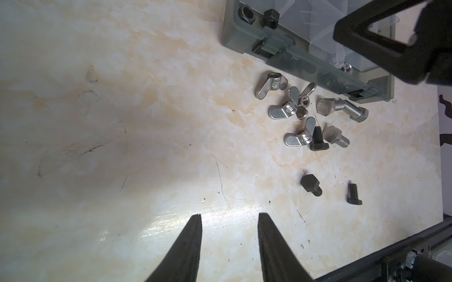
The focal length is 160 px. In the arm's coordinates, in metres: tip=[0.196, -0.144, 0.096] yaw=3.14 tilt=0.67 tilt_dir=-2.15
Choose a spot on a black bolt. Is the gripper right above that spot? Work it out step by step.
Black bolt: at (317, 145)
Spot straight below the gripper: (196, 191)
Gap right in the image ≈ 0.176 m
Gap up in the image ≈ 0.047 m
Image right, in the arm's axes = (cos(yaw), sin(yaw)) = (cos(3.14), sin(3.14)) = (-1.000, 0.002)
Image up, in the arm's axes = (-sin(yaw), cos(yaw)) = (-0.002, -1.000)
Move = gap right * image right + gap up * image up = 0.176 * (-1.000, 0.002) + 0.047 * (-0.002, -1.000) = (-0.176, -0.047) m
Goal = tip + move = (0.196, -0.144) + (-0.176, -0.047) = (0.020, -0.191) m
Length of the move = sqrt((-0.176)^2 + (-0.047)^2) = 0.182 m
Lined up (within 0.02 m)? 0.182 >= 0.02, so no
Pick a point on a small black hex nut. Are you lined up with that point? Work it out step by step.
Small black hex nut: at (270, 20)
Spot straight below the gripper: (196, 191)
Gap right in the image ≈ 0.088 m
Gap up in the image ≈ 0.196 m
Image right, in the arm's axes = (cos(yaw), sin(yaw)) = (cos(3.14), sin(3.14)) = (-1.000, 0.002)
Image up, in the arm's axes = (-sin(yaw), cos(yaw)) = (-0.002, -1.000)
Move = gap right * image right + gap up * image up = 0.088 * (-1.000, 0.002) + 0.196 * (-0.002, -1.000) = (-0.088, -0.196) m
Goal = tip + move = (0.196, -0.144) + (-0.088, -0.196) = (0.108, -0.340) m
Length of the move = sqrt((-0.088)^2 + (-0.196)^2) = 0.215 m
Lined up (within 0.02 m)? 0.215 >= 0.02, so no
